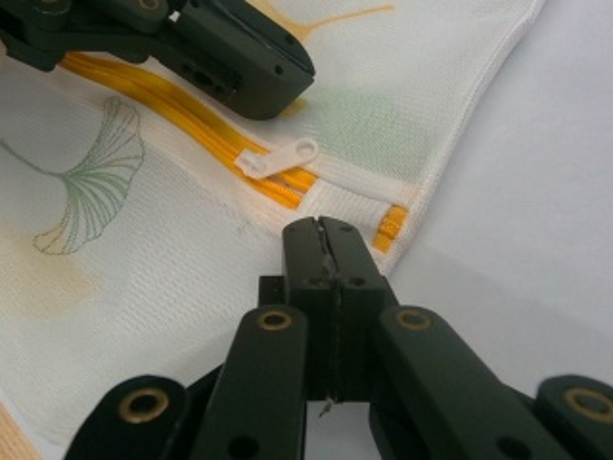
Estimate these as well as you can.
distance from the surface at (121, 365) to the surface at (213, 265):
0.04 m
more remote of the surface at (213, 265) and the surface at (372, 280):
the surface at (213, 265)
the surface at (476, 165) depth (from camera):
0.11 m
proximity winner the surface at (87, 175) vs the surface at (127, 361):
the surface at (127, 361)
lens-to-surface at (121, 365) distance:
0.12 m
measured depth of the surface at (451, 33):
0.13 m
